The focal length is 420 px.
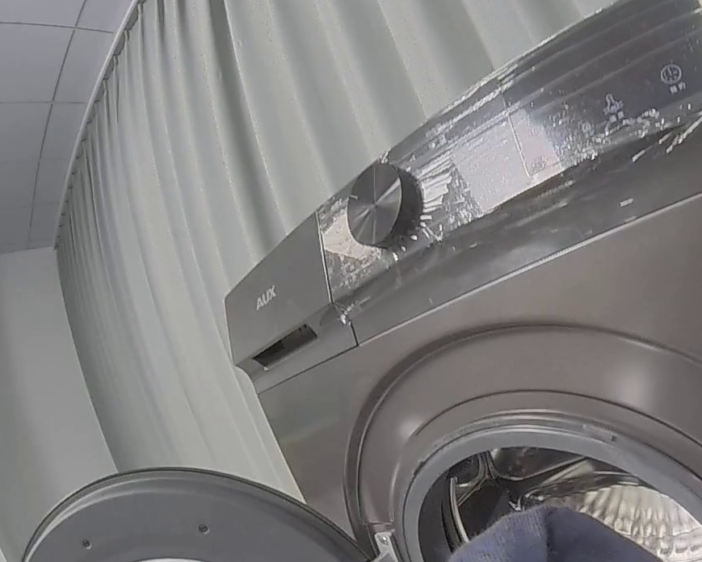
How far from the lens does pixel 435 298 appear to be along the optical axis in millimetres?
288

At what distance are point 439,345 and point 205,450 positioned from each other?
1.890 metres

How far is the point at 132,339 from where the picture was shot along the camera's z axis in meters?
2.304

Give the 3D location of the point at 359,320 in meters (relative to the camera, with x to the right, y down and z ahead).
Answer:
(0.006, 0.031, 0.347)

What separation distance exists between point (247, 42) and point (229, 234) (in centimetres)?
62.8

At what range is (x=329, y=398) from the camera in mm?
400

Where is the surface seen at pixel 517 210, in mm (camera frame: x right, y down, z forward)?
(94, -43, 232)

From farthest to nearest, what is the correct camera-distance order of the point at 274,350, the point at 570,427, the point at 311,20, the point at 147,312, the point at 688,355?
1. the point at 147,312
2. the point at 311,20
3. the point at 274,350
4. the point at 570,427
5. the point at 688,355

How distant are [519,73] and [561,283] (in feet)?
0.434

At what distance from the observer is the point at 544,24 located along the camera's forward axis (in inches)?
27.02

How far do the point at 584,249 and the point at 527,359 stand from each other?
3.28 inches

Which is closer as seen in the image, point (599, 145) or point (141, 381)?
point (599, 145)

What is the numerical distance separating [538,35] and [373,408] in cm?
73.4

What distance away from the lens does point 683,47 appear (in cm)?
15.4

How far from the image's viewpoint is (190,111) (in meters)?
1.639

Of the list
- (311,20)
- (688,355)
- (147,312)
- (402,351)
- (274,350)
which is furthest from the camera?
(147,312)

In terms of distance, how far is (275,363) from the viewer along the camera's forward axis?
0.458 meters

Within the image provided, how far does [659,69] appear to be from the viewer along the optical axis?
0.164 meters

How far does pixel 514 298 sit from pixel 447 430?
12.9 cm

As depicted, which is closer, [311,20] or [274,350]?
[274,350]

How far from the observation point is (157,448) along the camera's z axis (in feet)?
7.531

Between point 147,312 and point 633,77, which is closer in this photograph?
point 633,77

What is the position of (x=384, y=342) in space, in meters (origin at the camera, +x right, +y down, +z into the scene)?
(0.025, 0.048, 0.331)
